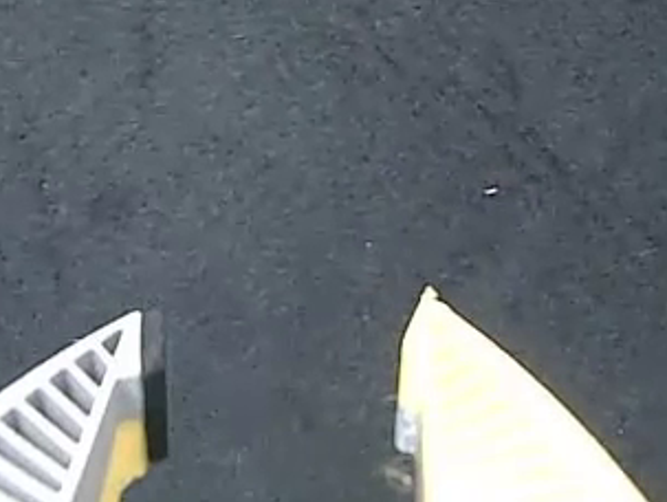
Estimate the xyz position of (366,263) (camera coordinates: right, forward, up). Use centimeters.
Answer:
(0.7, 20.7, -0.2)

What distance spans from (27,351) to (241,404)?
0.136 ft

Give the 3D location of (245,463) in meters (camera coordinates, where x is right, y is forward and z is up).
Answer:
(-0.016, 0.185, -0.039)

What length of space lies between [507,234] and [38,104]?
10.3 cm

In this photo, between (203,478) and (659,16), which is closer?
(203,478)

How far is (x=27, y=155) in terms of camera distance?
203 millimetres

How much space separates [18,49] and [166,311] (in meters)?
0.070

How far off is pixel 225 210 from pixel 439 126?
2.07 inches

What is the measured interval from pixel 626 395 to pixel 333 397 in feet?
0.188

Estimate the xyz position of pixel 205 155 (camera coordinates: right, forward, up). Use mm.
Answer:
(-27, 211, 20)

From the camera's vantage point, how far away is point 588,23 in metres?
0.245

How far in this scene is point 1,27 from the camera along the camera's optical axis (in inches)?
8.48

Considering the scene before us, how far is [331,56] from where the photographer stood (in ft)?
0.747

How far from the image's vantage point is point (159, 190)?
205 mm

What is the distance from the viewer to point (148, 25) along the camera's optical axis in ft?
0.730

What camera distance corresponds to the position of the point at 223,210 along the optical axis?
0.206 metres

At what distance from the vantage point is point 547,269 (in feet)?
0.701

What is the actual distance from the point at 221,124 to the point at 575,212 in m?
0.078

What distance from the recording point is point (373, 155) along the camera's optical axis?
218mm
